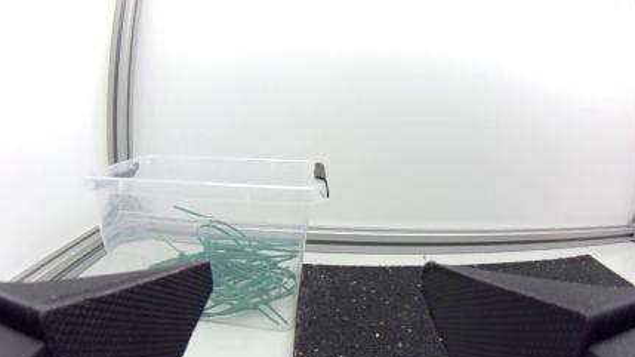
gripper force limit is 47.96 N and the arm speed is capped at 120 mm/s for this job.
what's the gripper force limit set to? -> the gripper force limit is 47.96 N.
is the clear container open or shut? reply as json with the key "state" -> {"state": "open"}
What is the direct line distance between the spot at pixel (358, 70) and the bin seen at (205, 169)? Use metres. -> Roughly 0.317 m.
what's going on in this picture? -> a robot gripper's two dark fingers are in front of a clear plastic bin with green cable ties in it, next to a black speckled mat in a white-walled enclosure.
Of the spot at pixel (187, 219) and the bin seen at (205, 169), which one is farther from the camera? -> The bin seen at (205, 169) sits farther back.
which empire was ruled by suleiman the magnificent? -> the ottoman empire
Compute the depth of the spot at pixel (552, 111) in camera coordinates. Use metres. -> 0.599 m, roughly.
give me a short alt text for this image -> gripper view of green cable ties in a see-through plastic tub beside a dark mat.
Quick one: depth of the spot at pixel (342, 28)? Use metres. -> Around 0.562 m.
